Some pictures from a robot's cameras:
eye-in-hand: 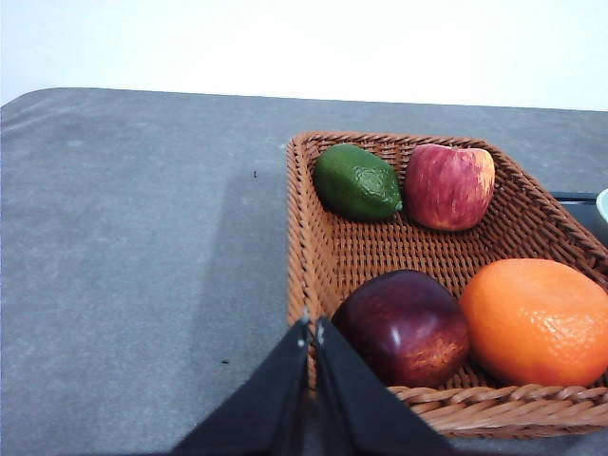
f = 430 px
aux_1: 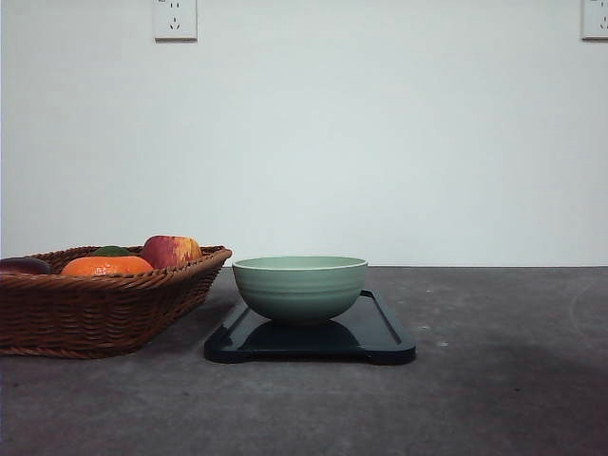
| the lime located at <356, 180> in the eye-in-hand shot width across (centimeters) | 5.7 |
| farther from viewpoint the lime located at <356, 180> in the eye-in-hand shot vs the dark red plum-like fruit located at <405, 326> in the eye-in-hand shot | lime |
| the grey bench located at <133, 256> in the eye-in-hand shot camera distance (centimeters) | 33.3 |
